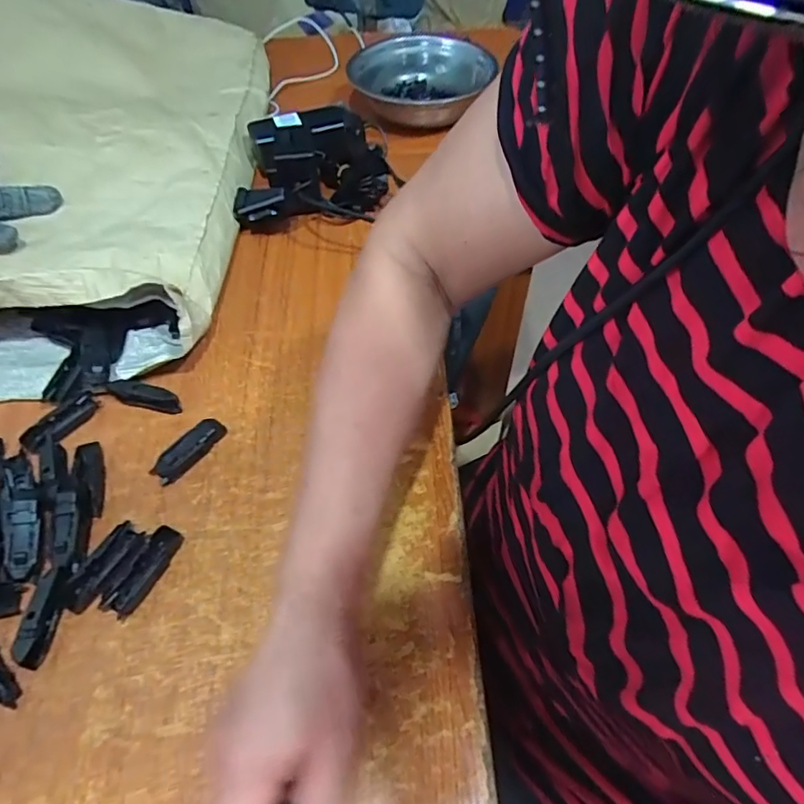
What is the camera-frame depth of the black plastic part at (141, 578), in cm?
40.4
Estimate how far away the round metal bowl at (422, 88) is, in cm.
78.9
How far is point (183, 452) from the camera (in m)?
0.46
